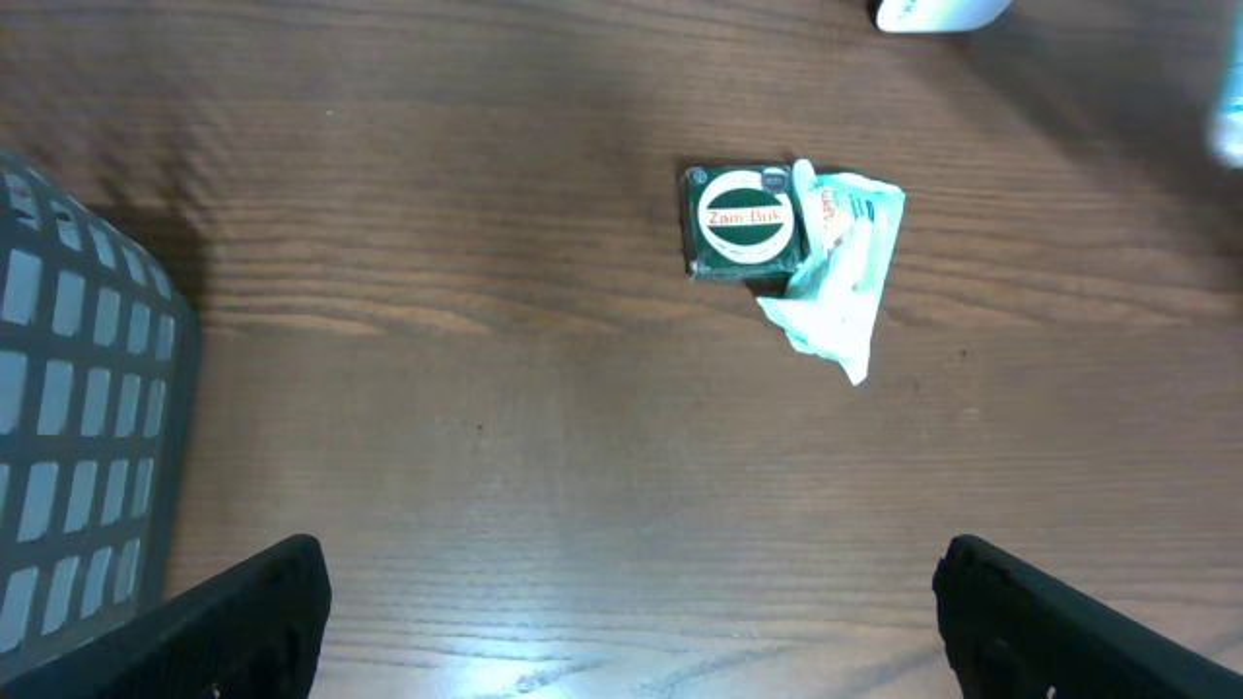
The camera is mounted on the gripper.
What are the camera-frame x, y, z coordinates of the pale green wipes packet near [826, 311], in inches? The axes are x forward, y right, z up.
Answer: (13.6, 4.3, 0.9)
